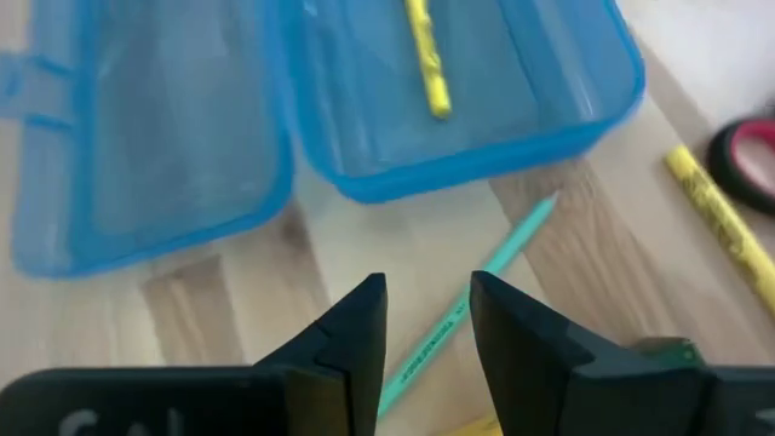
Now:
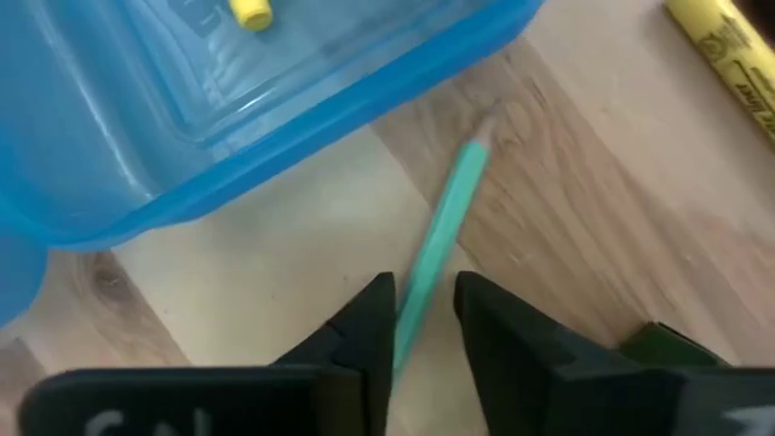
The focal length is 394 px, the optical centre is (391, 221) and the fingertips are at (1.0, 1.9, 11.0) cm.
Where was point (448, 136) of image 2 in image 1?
[532, 197]
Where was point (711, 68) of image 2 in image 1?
[688, 196]
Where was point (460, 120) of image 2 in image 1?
[541, 190]
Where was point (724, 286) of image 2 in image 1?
[693, 327]
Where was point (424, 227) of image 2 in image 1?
[501, 241]
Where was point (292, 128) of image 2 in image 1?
[435, 165]
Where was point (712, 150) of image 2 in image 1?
[689, 240]
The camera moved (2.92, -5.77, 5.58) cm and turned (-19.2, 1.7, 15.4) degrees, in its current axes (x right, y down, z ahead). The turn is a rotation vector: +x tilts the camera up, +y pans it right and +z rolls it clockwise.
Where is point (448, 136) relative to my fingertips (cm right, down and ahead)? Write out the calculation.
Same point in image 1: (532, 197)
Lens distortion: small
Without the rotation = (532, 197) rotated by (19.2, -1.7, -15.4) degrees = (501, 19)
Parallax in y = 19 - 136 = -117 px
Pixels from centre = 19 - 221 = -202 px
Depth = (focal length * move down - pixels from centre * move ahead) / parallax = (394 * (-5.77) - (-202) * 5.58) / (-117) = (-2273.38 - (-1127.16)) / (-117) = -1146.22 / (-117) = 9.8 cm
Right of the camera = (x - centre x) * depth / focal length = (448 - 391) * 9.8 / 394 = 1.4 cm
Down from the camera = (y - centre y) * depth / focal length = (136 - 221) * 9.8 / 394 = -2.1 cm
Offset = (right, down, depth) - fingertips = (1.4, -2.1, 9.8) - (1.0, 1.9, 11.0) = (0.4, -4.0, -1.2) cm
Between the fingers? no
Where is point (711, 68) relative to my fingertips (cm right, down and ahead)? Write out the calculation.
Same point in image 1: (688, 196)
Lens distortion: small
Without the rotation = (688, 196) rotated by (19.2, -1.7, -15.4) degrees = (666, -29)
Parallax in y = -29 - 68 = -97 px
Pixels from centre = -29 - 221 = -250 px
Depth = (focal length * move down - pixels from centre * move ahead) / parallax = (394 * (-5.77) - (-250) * 5.58) / (-97) = (-2273.38 - (-1395)) / (-97) = -878.38 / (-97) = 9.1 cm
Right of the camera = (x - centre x) * depth / focal length = (711 - 391) * 9.1 / 394 = 7.4 cm
Down from the camera = (y - centre y) * depth / focal length = (68 - 221) * 9.1 / 394 = -3.5 cm
Offset = (right, down, depth) - fingertips = (7.4, -3.5, 9.1) - (1.0, 1.9, 11.0) = (6.4, -5.4, -1.9) cm
Between the fingers? no
